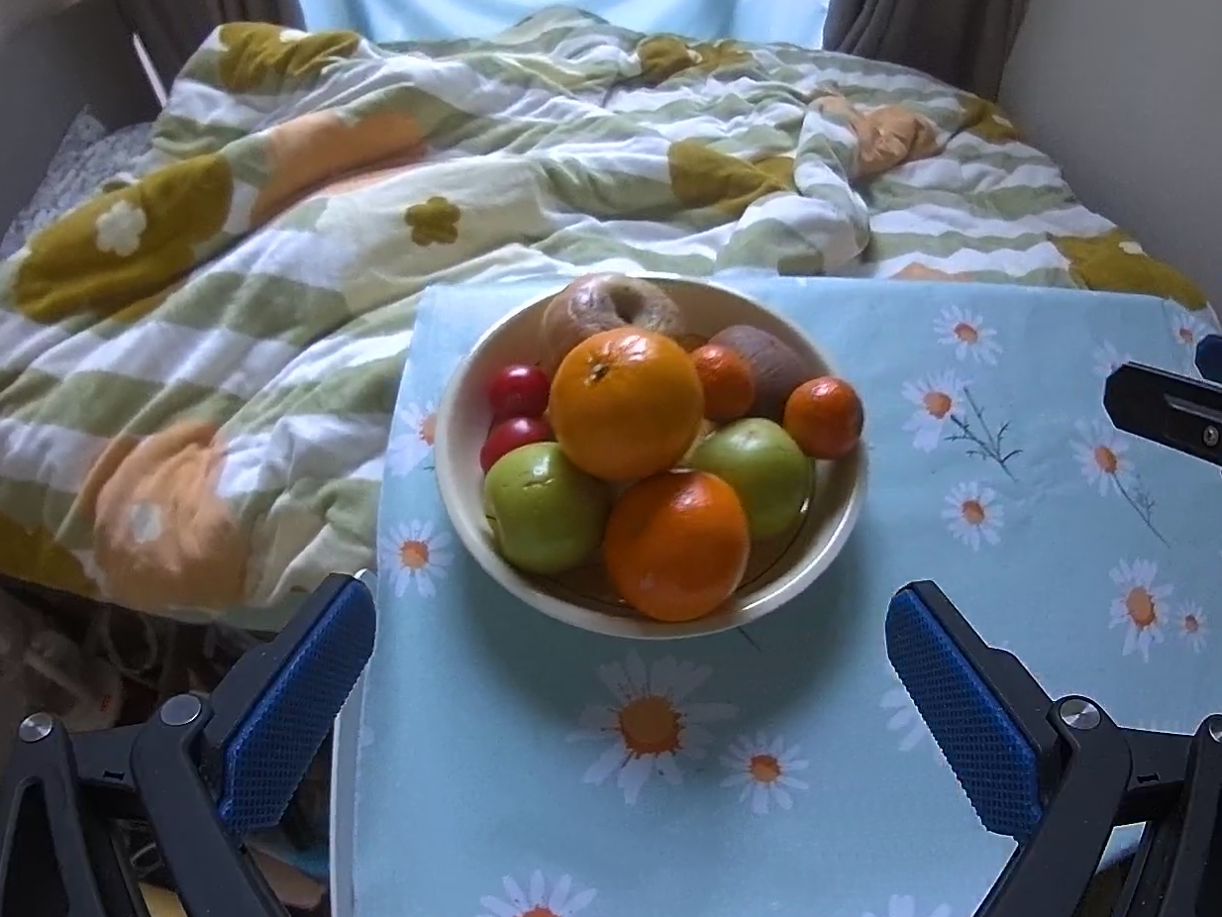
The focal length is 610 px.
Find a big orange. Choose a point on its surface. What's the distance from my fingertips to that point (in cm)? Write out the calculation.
Where the fingertips would meet: pixel (632, 566), depth ~ 13.1 cm
Big orange: pixel (629, 393), depth ~ 21.2 cm
Forward = object depth - fingertip depth = 21.2 - 13.1 = 8.1 cm
Right of the fingertips ~ -0.1 cm
Down from the fingertips ~ -4.0 cm
Distance = sqrt(forward**2 + right**2 + down**2) = sqrt(8.1**2 + (-0.1)**2 + (-4.0)**2) = 9.0 cm
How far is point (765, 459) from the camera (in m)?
0.246
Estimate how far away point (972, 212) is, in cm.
79.6
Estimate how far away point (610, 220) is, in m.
0.729
